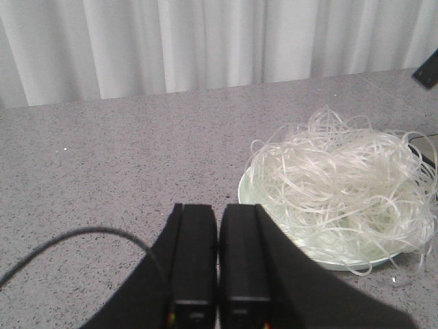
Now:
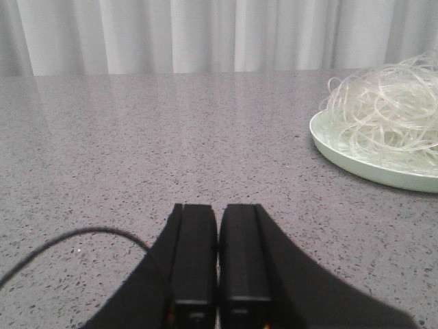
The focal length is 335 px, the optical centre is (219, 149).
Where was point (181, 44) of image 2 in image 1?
[106, 70]
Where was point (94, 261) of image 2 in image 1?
moved
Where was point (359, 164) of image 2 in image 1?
hidden
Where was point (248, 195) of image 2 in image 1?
hidden
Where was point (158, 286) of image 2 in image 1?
on the gripper
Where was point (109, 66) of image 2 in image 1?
[27, 97]
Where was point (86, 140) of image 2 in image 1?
[9, 226]
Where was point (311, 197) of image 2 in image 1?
hidden
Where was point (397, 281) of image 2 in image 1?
out of view
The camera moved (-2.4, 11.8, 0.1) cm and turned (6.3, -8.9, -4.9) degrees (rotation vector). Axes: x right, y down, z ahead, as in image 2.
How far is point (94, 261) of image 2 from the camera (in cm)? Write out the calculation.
In image 1: it moved, so can't triangulate
Estimated depth ≈ 21.2 cm
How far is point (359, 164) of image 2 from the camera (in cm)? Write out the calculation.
In image 1: hidden, so can't triangulate
Estimated depth ≈ 28.7 cm
